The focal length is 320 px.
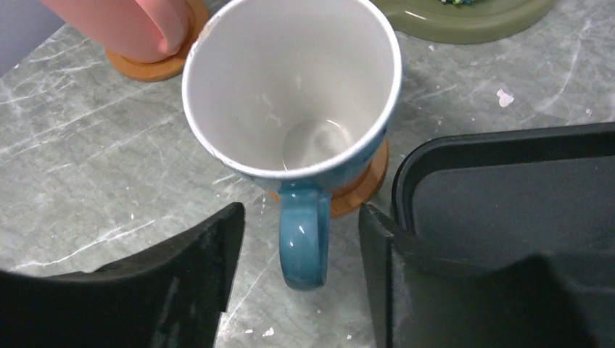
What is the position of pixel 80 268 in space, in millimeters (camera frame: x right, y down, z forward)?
(-162, 67, 217)

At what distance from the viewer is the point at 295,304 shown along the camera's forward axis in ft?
0.646

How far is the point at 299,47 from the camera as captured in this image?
150 mm

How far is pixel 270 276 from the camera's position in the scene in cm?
20.3

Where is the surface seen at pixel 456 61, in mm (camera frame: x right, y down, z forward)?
(105, -82, 230)

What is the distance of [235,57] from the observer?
138 mm

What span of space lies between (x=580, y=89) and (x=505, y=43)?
2.34 inches

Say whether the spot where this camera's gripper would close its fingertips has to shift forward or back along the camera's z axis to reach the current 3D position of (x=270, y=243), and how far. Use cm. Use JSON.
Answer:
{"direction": "forward", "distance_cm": 5.9}

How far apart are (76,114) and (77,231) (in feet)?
0.313

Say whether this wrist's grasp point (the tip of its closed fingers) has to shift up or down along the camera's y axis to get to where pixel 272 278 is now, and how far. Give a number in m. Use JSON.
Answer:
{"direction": "down", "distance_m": 0.049}

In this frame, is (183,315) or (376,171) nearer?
(183,315)

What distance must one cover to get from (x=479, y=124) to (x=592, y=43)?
10.4 cm

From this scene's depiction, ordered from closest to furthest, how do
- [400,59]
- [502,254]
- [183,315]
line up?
1. [183,315]
2. [400,59]
3. [502,254]

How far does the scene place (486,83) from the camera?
0.732ft

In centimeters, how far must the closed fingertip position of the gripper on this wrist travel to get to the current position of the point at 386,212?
7.9

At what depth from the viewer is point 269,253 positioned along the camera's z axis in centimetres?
20.7

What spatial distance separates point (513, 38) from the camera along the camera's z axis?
23.0 centimetres

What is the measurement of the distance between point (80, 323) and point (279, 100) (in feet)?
0.480

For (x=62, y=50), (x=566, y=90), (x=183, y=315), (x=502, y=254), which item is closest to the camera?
(x=183, y=315)

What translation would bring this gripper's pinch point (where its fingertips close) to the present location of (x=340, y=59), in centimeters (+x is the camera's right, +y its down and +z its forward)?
(1.9, -7.3, 0.2)

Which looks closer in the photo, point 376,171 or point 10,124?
point 376,171

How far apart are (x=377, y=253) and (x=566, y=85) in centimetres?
20.2

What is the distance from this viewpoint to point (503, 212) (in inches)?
7.77

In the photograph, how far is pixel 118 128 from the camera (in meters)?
0.244

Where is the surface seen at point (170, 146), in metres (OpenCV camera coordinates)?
(-0.107, -0.020, 0.235)

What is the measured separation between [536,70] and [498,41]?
34 millimetres

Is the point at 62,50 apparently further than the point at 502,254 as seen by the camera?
Yes
